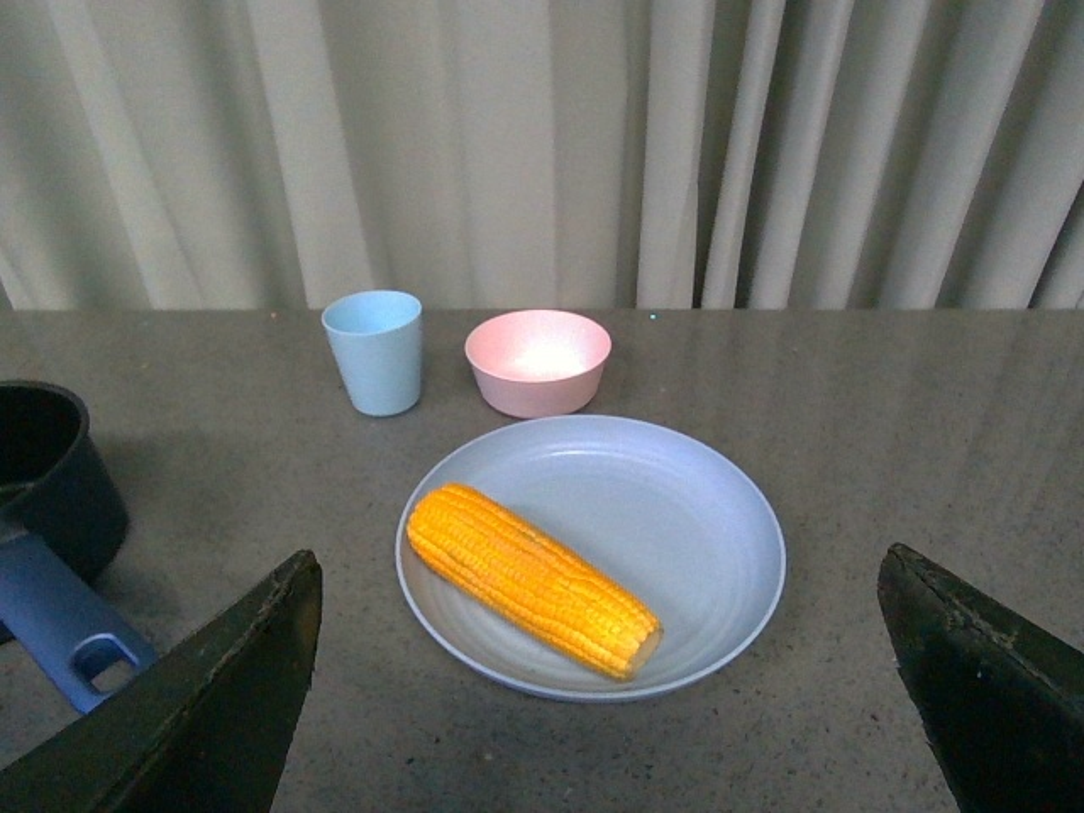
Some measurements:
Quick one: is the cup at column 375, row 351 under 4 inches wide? yes
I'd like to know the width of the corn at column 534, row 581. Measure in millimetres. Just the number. 49
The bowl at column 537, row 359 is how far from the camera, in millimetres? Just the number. 613
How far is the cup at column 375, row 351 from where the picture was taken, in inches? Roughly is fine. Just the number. 20
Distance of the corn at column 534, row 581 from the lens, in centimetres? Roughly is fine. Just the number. 35
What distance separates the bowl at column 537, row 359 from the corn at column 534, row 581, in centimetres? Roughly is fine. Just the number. 29
